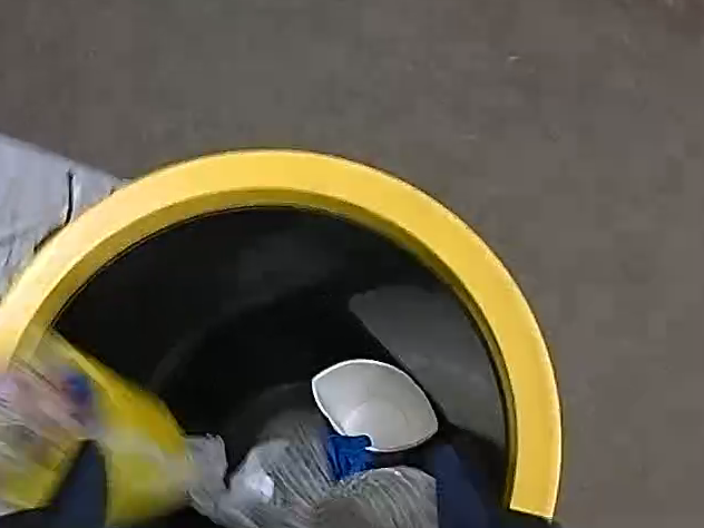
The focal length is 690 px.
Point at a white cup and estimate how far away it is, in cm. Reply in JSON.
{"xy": [375, 407], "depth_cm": 44.0}
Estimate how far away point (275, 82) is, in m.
0.701
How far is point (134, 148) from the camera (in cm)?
70.7
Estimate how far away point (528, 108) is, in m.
0.625
